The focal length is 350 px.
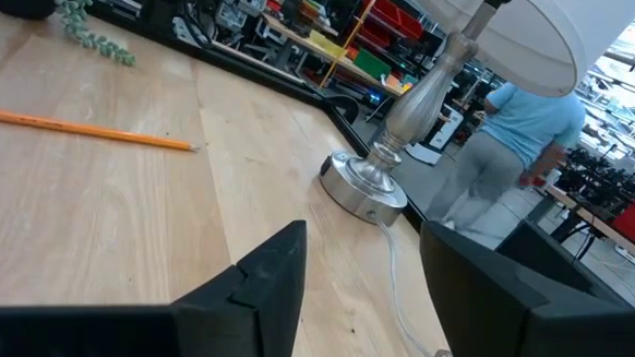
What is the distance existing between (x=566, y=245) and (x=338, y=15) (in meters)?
3.160

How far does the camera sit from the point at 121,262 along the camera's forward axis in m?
0.230

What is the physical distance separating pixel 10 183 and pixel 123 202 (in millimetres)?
67

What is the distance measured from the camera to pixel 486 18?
38.6cm

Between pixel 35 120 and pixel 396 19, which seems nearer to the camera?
pixel 35 120

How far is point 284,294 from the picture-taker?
0.255 feet

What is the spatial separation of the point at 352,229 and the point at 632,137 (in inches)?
202.82

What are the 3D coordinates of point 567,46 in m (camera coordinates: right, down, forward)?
(0.217, -0.114, 0.293)

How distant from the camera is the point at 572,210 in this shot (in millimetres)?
2157

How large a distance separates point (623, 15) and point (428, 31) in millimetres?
4557

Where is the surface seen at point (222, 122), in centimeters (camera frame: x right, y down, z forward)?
(-12.6, -7.4, 47.1)

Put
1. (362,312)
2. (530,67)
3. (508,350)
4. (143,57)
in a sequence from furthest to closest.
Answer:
(143,57) → (530,67) → (362,312) → (508,350)

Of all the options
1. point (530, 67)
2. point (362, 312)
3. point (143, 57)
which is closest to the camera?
point (362, 312)

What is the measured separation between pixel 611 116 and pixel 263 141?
526.2 centimetres

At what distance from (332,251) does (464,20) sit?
1.262 ft

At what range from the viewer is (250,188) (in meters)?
0.377

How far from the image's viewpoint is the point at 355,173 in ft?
1.537

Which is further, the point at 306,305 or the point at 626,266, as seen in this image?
the point at 626,266

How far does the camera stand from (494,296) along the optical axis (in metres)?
0.064

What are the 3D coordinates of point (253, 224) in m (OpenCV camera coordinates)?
(-0.059, 0.043, 0.331)

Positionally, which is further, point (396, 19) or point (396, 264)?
point (396, 19)

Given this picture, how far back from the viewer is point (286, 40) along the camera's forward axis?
8.290ft

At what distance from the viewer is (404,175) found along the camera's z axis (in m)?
3.509
